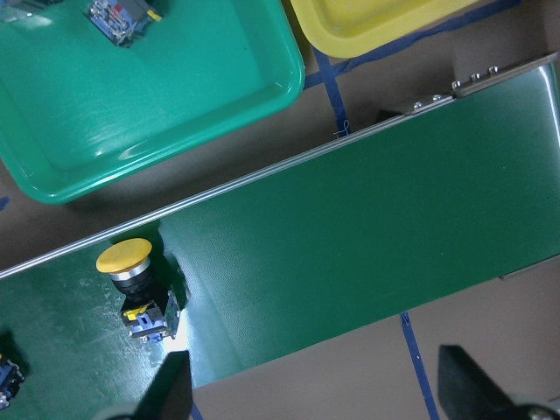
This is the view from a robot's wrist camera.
Input: Tell me whether the yellow button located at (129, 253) needs to go down or up in the image to reach the green tray located at (94, 111). Answer in JSON.
Output: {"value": "up"}
Input: To close up the space between the gripper and the green tray located at (94, 111), which way should the gripper move sideways? Answer in JSON.
Output: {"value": "left"}
Input: which way should the yellow button move sideways to be horizontally centered in the image? one word please. Answer in JSON.
Output: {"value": "right"}
